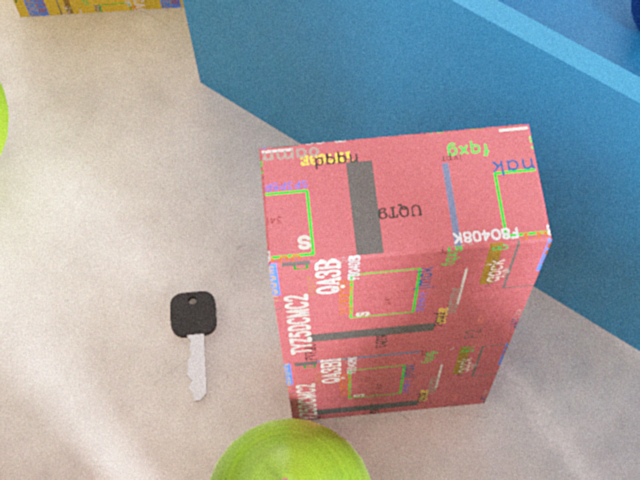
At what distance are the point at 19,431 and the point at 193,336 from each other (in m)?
0.087

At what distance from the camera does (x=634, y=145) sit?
0.378 metres

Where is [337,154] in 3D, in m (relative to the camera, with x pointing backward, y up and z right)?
(-0.346, 0.027, 0.005)

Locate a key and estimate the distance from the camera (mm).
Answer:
[195,330], 505 mm

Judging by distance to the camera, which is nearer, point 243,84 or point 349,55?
point 349,55

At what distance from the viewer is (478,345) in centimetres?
41.7

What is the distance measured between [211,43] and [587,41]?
0.637ft

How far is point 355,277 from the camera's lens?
1.130 ft

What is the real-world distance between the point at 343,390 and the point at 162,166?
0.160 meters

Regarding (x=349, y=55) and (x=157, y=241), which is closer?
(x=349, y=55)

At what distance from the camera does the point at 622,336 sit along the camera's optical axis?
0.499 meters

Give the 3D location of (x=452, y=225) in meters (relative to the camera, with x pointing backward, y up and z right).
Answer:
(-0.335, 0.004, 0.040)

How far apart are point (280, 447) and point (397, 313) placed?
84mm

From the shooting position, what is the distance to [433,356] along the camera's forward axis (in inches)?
16.67

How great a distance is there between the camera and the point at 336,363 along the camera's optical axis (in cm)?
42.0

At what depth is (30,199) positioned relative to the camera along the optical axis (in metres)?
0.539

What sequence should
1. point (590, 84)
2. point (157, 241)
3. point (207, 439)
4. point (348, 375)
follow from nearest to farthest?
1. point (590, 84)
2. point (348, 375)
3. point (207, 439)
4. point (157, 241)

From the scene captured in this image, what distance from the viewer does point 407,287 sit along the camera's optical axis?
1.168ft
